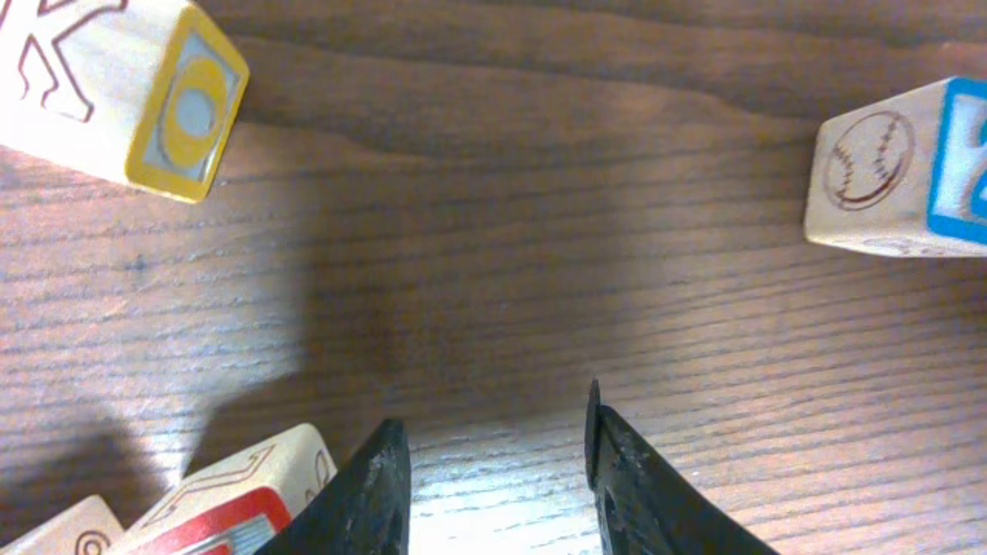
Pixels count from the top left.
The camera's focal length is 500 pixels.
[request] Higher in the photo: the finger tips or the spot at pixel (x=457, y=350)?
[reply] The spot at pixel (x=457, y=350) is higher in the photo.
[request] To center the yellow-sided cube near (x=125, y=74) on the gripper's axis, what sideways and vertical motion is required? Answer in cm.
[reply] Aligning the claw with the yellow-sided cube near (x=125, y=74) in the gripper's own frame takes 5.3 cm left and 6.8 cm up.
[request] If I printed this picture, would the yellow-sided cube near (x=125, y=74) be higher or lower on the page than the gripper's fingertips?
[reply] The yellow-sided cube near (x=125, y=74) is higher in the picture.
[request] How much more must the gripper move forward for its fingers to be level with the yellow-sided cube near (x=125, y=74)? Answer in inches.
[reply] To be level with the yellow-sided cube near (x=125, y=74), the gripper must still advance 0.2 in.
